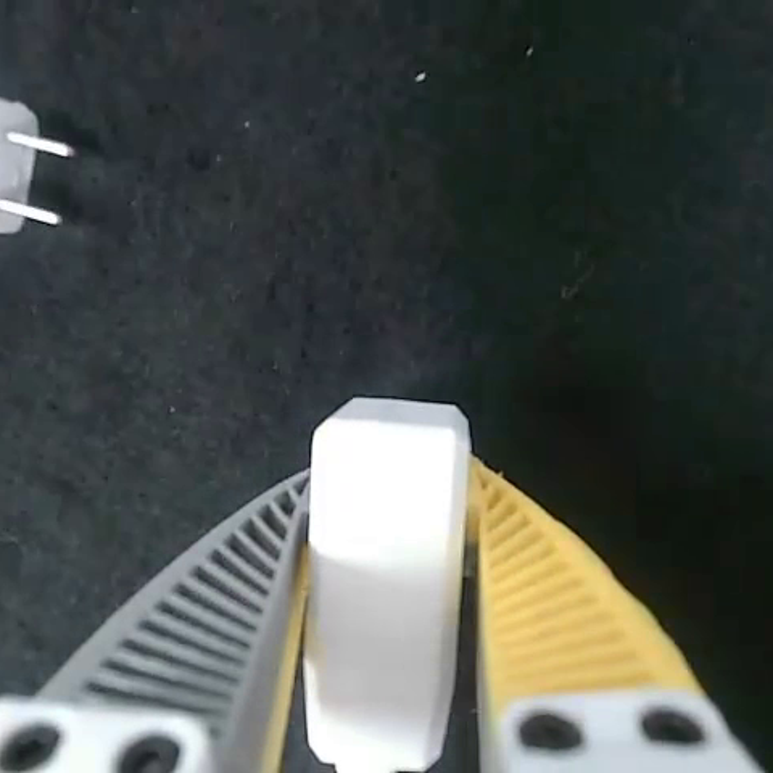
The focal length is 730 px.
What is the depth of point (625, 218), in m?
0.125
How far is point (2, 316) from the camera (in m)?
0.150
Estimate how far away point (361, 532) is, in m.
0.104
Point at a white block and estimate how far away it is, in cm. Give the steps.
Pixel: (387, 595)
Opposite edges: (310, 581), (461, 592)
Apparent size = √((461 - 310)² + (592 - 581)²) = 151 px
True size ≈ 2.2 cm
Depth = focal length × true size / apparent size = 730 × 2.2 / 151 = 10.6 cm
